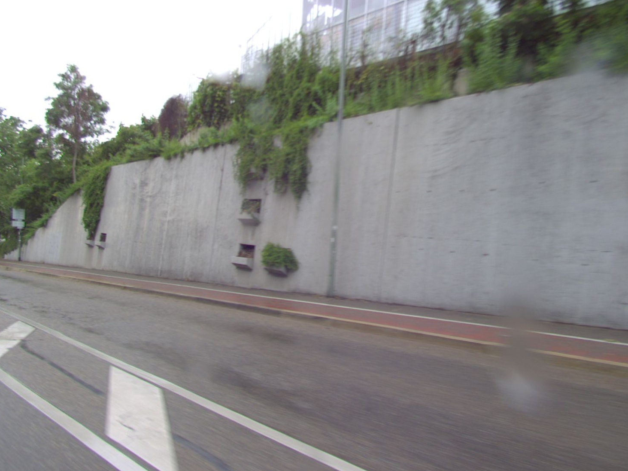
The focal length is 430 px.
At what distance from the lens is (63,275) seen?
25606 millimetres

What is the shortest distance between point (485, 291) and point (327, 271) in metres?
4.05

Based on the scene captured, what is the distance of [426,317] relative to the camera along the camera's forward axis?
904 centimetres

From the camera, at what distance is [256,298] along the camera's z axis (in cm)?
1283

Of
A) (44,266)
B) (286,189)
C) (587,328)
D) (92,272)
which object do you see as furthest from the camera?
(44,266)

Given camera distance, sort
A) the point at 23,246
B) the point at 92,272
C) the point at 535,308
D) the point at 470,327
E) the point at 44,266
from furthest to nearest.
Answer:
the point at 23,246, the point at 44,266, the point at 92,272, the point at 470,327, the point at 535,308

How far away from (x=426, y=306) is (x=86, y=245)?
20906 mm

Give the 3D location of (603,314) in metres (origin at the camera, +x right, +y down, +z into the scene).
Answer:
(4.66, 1.24, 7.05)

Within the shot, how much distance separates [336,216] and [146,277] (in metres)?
10.5

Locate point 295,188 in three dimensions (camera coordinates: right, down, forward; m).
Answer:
(-0.52, -1.28, 12.01)

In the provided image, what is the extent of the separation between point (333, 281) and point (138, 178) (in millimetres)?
13495

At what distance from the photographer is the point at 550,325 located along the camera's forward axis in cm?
752

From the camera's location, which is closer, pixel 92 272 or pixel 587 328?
pixel 587 328

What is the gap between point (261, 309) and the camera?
12.2 metres

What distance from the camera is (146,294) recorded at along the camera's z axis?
649 inches

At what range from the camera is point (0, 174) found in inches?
1638

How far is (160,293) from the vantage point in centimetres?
1694

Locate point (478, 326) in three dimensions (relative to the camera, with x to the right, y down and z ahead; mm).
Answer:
(3143, 1701, 8306)

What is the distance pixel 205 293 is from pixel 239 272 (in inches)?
80.0

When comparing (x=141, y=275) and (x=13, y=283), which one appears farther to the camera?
(x=13, y=283)

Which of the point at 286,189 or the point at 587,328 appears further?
the point at 286,189

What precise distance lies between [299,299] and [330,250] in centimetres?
161

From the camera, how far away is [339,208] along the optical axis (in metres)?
10.5
